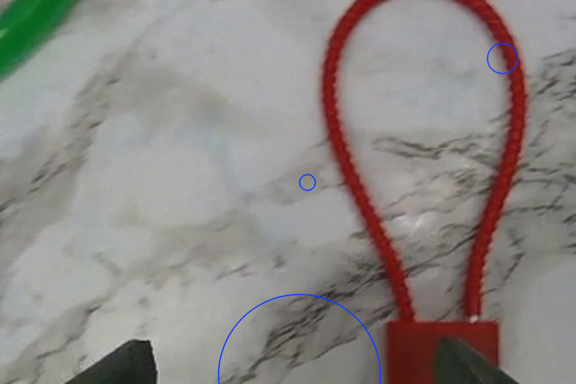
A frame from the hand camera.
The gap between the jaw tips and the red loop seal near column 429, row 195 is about 0.089 m.
